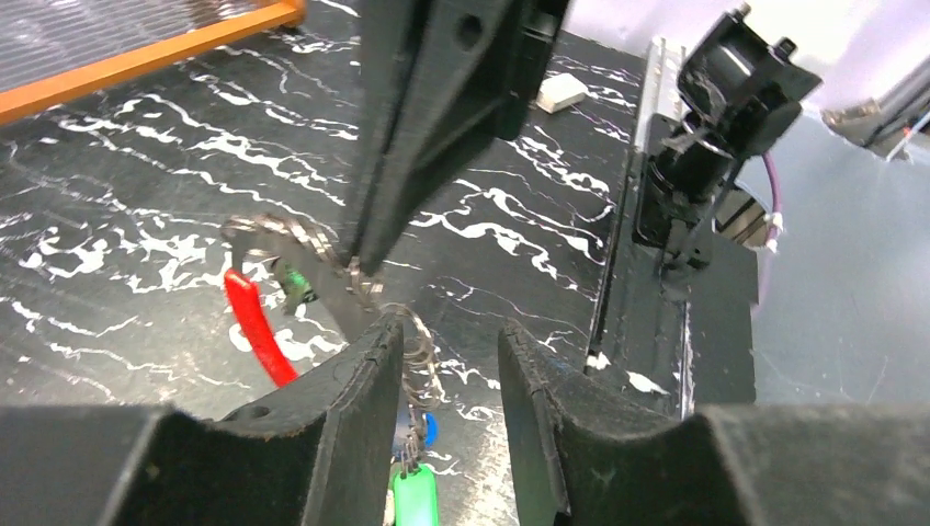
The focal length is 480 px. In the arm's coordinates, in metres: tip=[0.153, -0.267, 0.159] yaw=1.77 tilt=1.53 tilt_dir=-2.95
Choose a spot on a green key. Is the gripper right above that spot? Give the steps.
Green key: pixel (415, 487)
Where the gripper would land: (392, 455)
Offset right in the image ≈ 0.012 m
Offset up in the image ≈ -0.018 m
Image right, in the arm's axes = (cos(yaw), sin(yaw)) = (cos(1.77), sin(1.77)) = (-0.198, 0.980)
Image up, in the arm's axes = (-sin(yaw), cos(yaw)) = (-0.980, -0.198)
Move = offset right * image right + offset up * image up = 0.012 * (-0.198, 0.980) + (-0.018) * (-0.980, -0.198) = (0.015, 0.015) m
New position = tip + move = (0.153, -0.267) + (0.015, 0.015) = (0.168, -0.252) m
Distance to move = sqrt(0.015^2 + 0.015^2) = 0.021 m
Lined up (within 0.02 m)? 0.021 >= 0.02, so no
